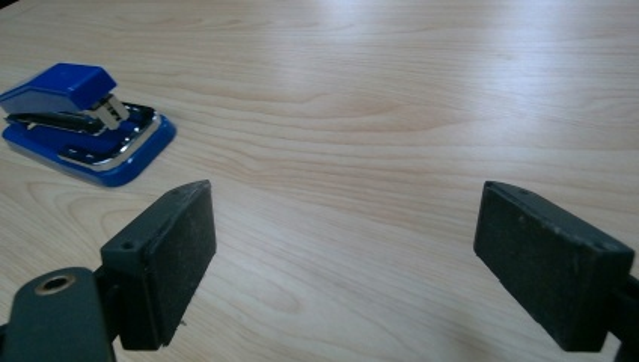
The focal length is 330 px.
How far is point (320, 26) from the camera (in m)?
0.281
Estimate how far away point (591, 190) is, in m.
0.139
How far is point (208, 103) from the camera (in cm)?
23.5
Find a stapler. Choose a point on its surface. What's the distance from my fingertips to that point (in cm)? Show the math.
Where the fingertips would meet: pixel (344, 205), depth ≈ 11.2 cm
Stapler: pixel (94, 136), depth ≈ 20.0 cm
Forward = object depth - fingertip depth = 20.0 - 11.2 = 8.8 cm
Right of the fingertips ≈ -14.7 cm
Down from the fingertips ≈ -3.6 cm
Total distance = sqrt(forward^2 + right^2 + down^2) = sqrt(8.8^2 + (-14.7)^2 + (-3.6)^2) = 17.5 cm
